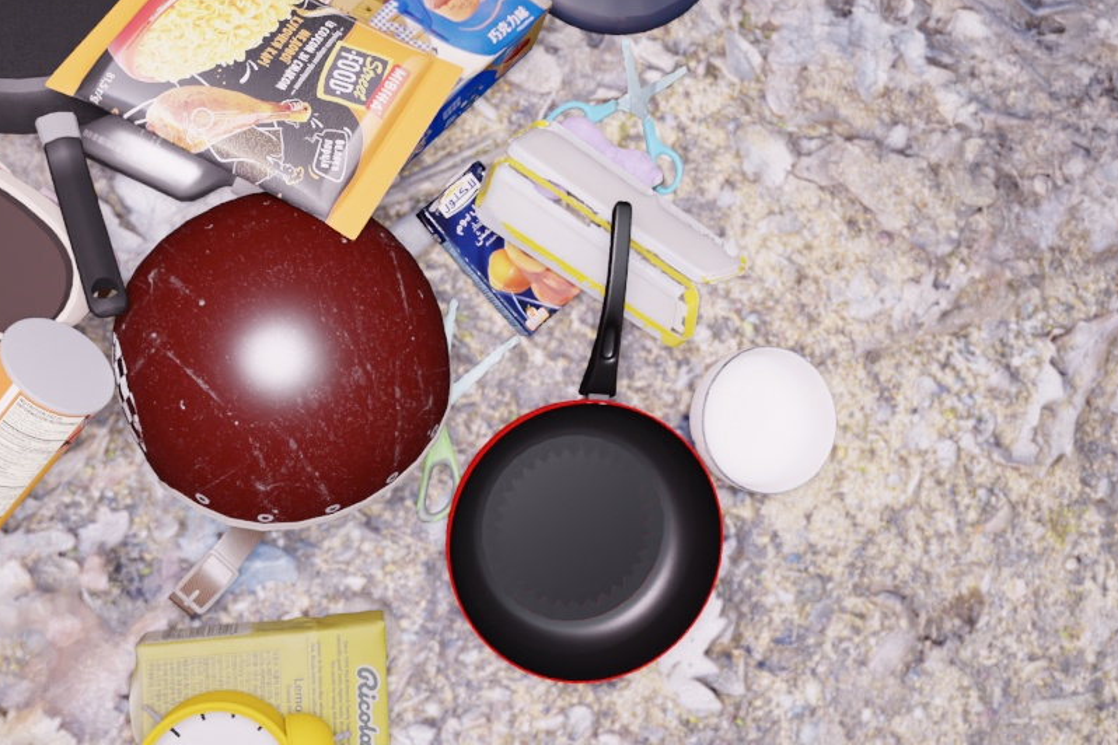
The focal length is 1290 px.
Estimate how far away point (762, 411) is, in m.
0.973
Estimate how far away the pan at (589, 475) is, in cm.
96.0
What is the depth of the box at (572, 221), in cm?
96.8
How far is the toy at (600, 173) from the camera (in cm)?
100.6
